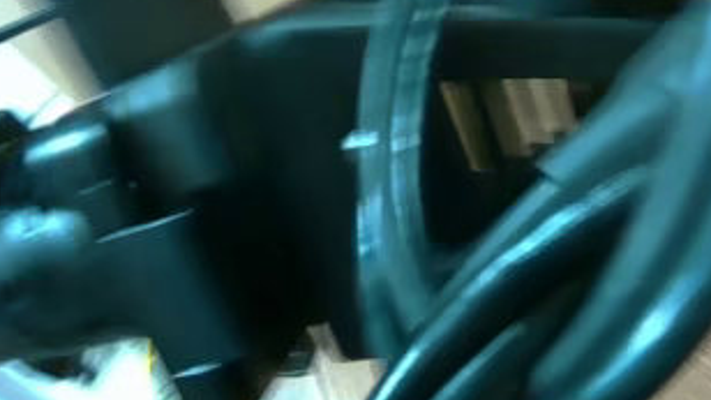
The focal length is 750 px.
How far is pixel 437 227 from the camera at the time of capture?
0.424 ft

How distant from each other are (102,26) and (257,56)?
0.031m

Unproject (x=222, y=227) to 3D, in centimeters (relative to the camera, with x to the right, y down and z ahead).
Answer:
(-2.1, 0.4, 12.0)

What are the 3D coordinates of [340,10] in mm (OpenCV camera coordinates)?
(-2, -31, 123)

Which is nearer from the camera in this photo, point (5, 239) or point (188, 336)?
point (188, 336)

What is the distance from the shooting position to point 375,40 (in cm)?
11.7

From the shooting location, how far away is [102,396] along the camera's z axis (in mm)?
458

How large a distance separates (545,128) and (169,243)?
0.066 meters

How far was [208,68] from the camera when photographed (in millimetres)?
114

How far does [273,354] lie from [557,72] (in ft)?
0.221

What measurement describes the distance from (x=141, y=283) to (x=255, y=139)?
0.095 ft

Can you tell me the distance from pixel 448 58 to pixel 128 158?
0.173 ft

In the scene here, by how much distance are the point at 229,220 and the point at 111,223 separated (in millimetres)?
18

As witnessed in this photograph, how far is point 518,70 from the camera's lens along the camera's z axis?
121 millimetres

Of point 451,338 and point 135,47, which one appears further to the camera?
point 135,47

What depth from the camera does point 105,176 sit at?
114mm

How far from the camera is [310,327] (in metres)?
0.143

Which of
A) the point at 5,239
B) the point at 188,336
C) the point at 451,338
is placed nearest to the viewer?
the point at 451,338

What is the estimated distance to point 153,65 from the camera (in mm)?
137

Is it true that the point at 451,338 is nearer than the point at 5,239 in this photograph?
Yes

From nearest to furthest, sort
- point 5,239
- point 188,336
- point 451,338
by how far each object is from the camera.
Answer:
1. point 451,338
2. point 188,336
3. point 5,239

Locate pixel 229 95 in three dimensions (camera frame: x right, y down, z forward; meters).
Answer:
(-0.020, -0.016, 0.117)

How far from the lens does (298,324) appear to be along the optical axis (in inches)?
5.50
